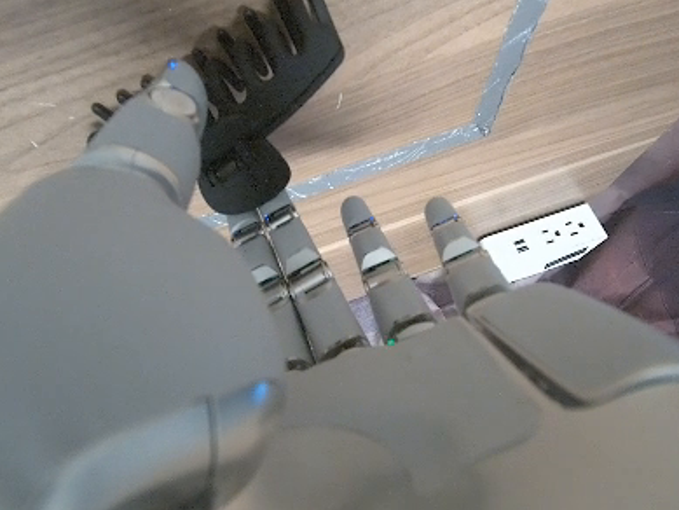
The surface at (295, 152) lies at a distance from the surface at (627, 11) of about one hundred ninety-six millimetres.
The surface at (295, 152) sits two hundred twenty-seven millimetres from the camera.
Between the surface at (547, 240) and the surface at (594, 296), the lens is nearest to the surface at (547, 240).
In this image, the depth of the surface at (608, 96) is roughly two hundred ninety millimetres.
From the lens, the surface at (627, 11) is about two hundred twenty-two millimetres away.
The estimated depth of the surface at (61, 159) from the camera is one hundred seventy-seven millimetres.
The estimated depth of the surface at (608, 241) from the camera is five hundred twenty-seven millimetres.
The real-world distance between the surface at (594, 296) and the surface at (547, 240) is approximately one hundred forty-two millimetres.
